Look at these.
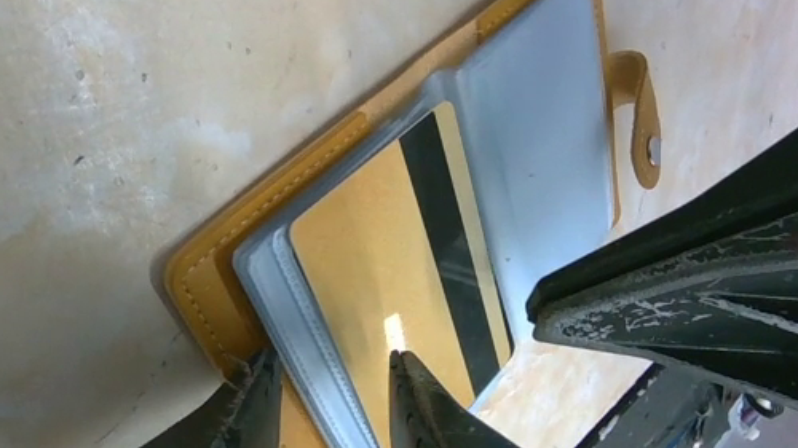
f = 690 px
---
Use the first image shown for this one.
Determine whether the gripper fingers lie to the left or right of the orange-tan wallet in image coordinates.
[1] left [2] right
2

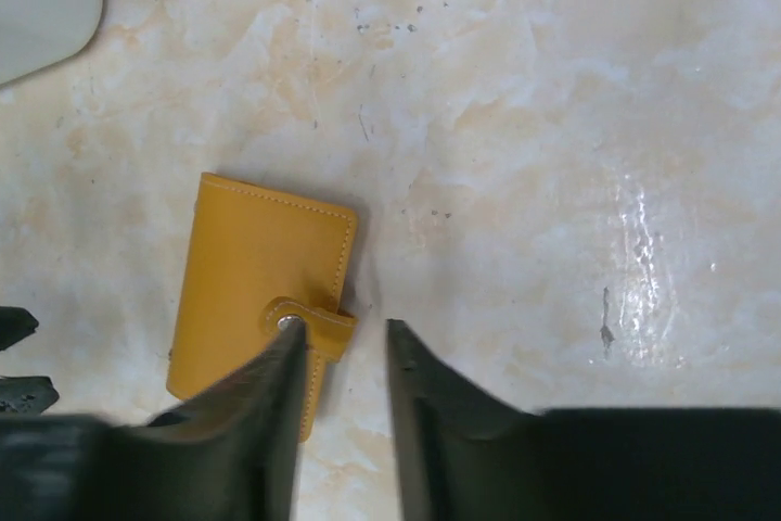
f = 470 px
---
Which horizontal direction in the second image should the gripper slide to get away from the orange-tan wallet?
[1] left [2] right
2

